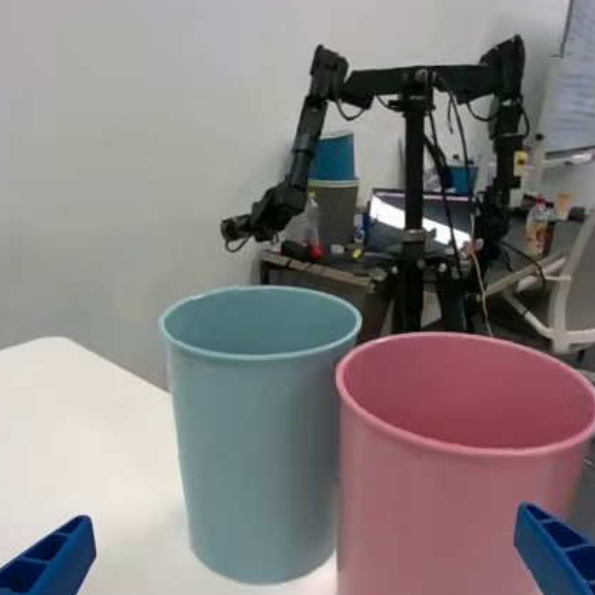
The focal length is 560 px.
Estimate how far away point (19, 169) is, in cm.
135.9
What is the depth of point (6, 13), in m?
1.245
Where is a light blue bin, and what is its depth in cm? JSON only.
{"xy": [256, 402], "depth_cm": 41.1}
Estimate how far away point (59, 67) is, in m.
1.358
